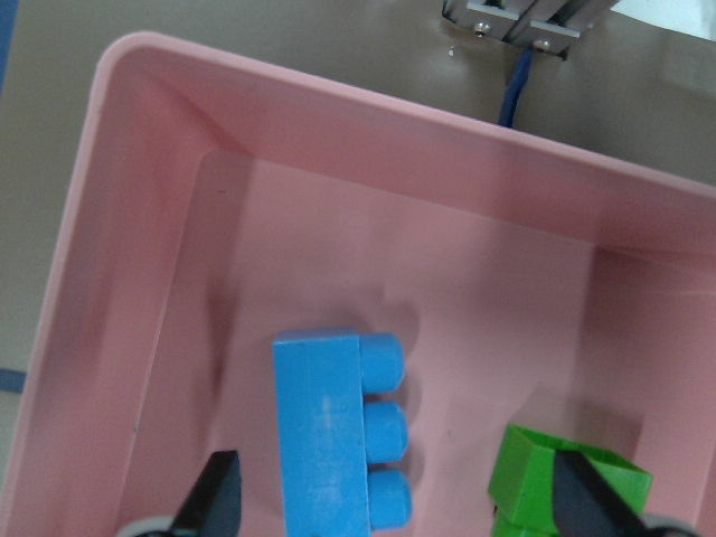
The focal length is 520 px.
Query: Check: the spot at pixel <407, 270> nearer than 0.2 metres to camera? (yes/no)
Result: no
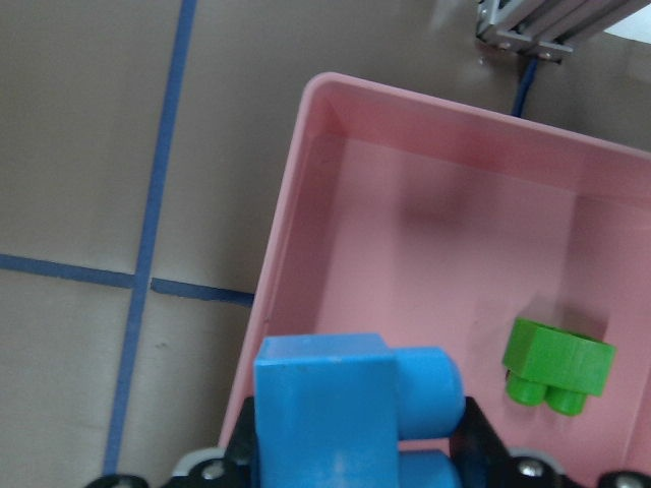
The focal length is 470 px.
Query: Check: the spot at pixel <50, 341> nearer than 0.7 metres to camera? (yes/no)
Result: yes
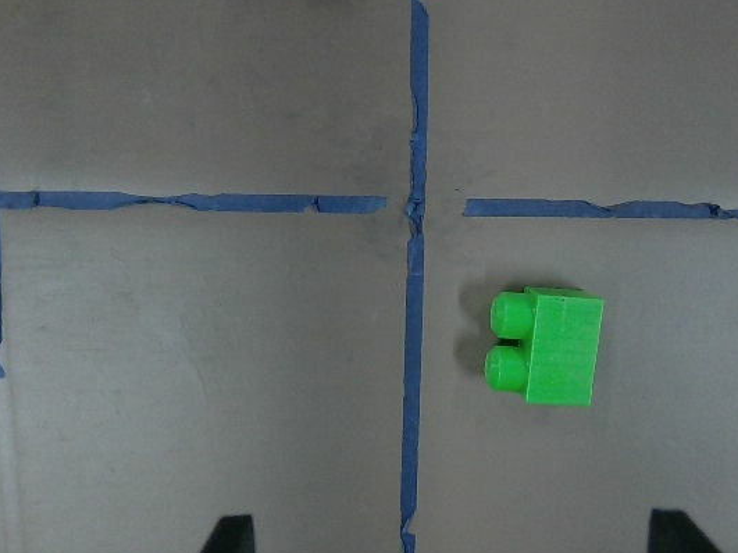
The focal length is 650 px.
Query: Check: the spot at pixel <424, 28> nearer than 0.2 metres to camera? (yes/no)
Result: no
